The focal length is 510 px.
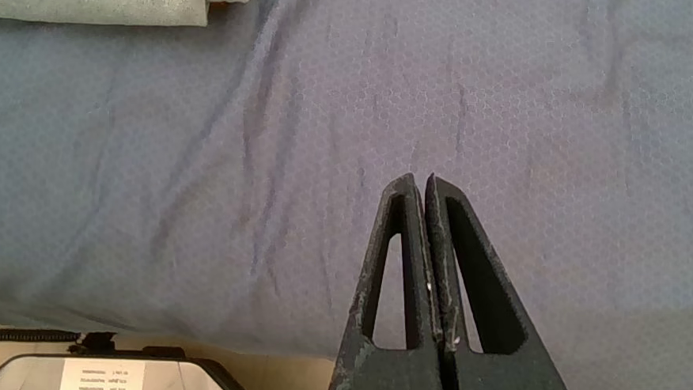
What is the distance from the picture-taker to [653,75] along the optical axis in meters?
0.29

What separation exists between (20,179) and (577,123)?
365mm

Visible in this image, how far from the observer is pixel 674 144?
11.09 inches

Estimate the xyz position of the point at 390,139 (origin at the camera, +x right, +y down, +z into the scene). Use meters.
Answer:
(0.027, -0.034, 0.314)

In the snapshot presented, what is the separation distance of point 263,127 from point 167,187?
0.07 metres

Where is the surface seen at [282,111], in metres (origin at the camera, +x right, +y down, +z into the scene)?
(-0.041, -0.054, 0.331)

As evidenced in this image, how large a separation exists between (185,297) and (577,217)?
0.24 metres

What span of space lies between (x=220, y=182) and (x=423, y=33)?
0.527 ft

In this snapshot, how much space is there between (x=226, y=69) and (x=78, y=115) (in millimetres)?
108

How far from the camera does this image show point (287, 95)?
33.2 centimetres

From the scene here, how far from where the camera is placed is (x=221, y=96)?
344 millimetres

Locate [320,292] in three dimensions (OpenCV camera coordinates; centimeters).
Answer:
(-1.5, 5.8, 30.7)

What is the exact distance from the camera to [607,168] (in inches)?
11.24

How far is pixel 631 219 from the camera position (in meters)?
0.28

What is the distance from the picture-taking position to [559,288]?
277 millimetres

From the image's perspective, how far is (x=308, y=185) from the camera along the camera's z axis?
1.046 feet

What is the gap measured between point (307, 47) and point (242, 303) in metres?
0.17

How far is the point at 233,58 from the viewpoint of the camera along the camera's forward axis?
1.147ft
